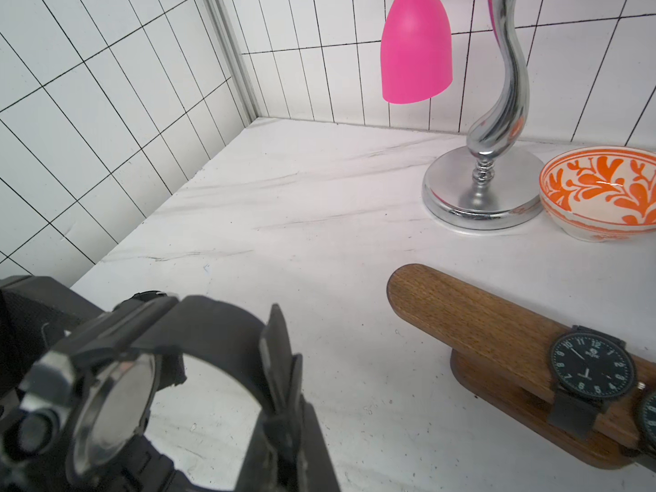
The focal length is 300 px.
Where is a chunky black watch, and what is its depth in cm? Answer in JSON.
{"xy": [589, 359], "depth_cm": 21.9}
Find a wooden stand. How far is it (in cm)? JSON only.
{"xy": [499, 336], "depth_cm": 25.7}
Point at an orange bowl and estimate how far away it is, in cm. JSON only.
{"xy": [613, 193], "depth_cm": 34.5}
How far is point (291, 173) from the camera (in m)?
0.581
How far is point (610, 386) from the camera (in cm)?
20.7
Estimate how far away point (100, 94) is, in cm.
56.8
